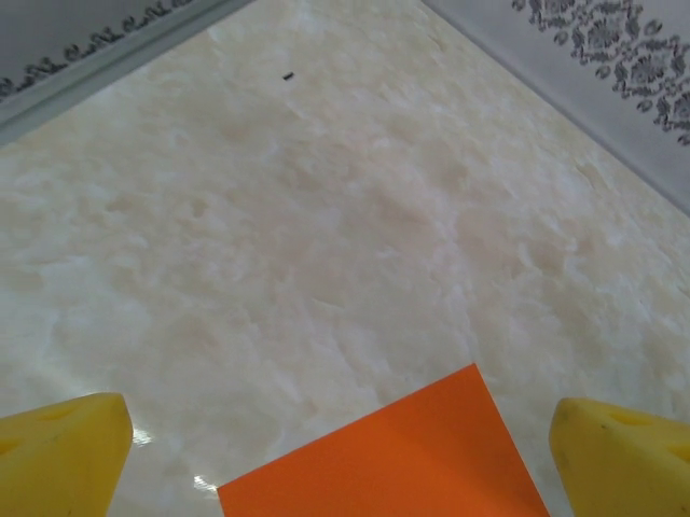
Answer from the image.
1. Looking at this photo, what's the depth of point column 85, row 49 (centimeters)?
30.6 cm
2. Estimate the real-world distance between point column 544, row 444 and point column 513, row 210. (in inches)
7.7 in
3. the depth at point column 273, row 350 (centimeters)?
26.2 cm
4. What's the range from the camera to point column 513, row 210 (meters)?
0.385 m
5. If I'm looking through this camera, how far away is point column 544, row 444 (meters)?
0.300 m
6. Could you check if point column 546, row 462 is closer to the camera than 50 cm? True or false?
true
